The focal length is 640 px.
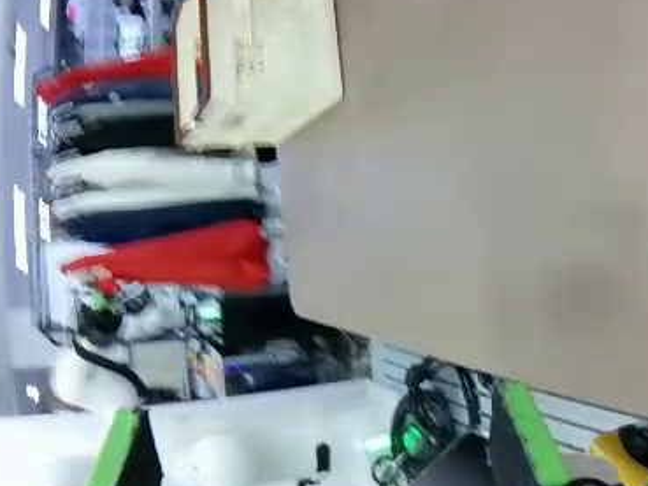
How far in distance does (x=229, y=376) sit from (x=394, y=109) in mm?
3426

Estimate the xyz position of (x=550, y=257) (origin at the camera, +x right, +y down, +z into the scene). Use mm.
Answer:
(189, 13, 503)

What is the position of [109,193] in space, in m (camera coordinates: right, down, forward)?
(-0.734, -0.163, 2.066)

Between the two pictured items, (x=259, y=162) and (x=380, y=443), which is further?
(x=259, y=162)

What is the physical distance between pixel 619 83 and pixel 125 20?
7.434 meters

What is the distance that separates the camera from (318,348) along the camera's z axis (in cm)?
376.6

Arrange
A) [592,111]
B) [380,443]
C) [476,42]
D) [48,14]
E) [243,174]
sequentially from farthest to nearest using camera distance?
1. [48,14]
2. [243,174]
3. [380,443]
4. [476,42]
5. [592,111]

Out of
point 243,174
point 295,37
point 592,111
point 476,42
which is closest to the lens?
point 592,111

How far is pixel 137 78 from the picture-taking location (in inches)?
84.95

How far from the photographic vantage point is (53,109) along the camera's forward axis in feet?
6.787

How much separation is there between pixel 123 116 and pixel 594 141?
1.956 metres

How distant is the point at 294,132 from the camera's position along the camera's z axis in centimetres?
114.8

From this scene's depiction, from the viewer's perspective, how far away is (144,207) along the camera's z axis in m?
2.138

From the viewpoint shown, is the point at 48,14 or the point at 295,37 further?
the point at 48,14

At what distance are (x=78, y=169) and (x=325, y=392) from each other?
1.235 meters

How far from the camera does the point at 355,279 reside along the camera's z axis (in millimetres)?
924

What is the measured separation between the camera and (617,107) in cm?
41.3

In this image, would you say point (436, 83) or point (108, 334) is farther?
point (108, 334)

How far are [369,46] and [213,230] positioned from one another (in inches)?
55.55

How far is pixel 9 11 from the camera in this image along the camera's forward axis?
6016 mm

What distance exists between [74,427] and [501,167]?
1.889 m

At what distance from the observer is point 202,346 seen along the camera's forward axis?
11.528 feet

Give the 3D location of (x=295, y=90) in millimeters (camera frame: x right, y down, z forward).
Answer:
(-41, -220, 889)
